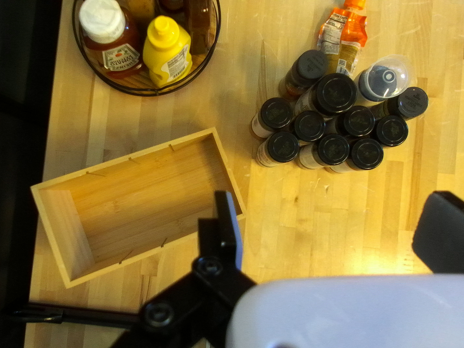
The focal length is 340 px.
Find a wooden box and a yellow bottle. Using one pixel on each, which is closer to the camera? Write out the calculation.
Wooden box: pixel (122, 207), depth ≈ 57.2 cm
Yellow bottle: pixel (168, 59), depth ≈ 45.2 cm
Depths: 45.2 < 57.2
Answer: yellow bottle
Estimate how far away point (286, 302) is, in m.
0.075
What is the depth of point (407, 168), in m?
0.568
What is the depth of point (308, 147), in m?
0.496
